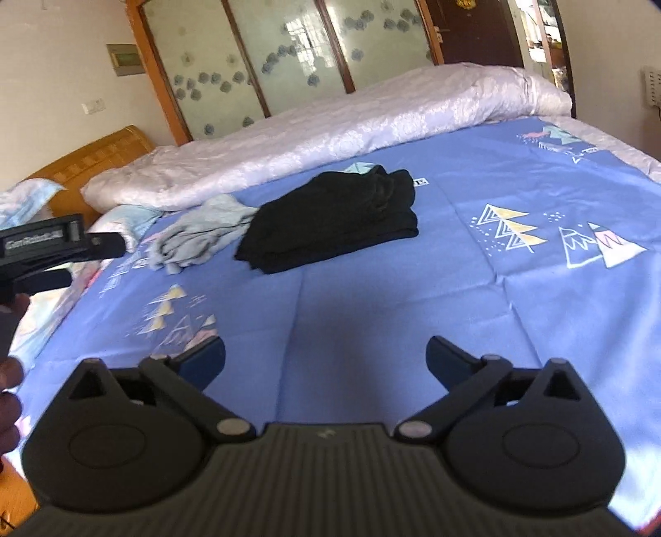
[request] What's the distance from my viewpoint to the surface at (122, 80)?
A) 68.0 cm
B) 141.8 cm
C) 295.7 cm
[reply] B)
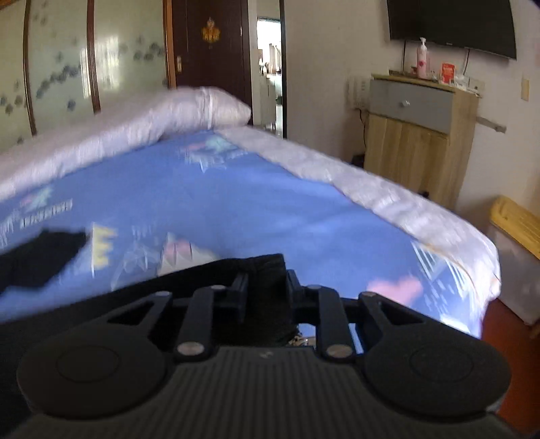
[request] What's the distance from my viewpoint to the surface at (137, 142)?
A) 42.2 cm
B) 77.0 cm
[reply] B)
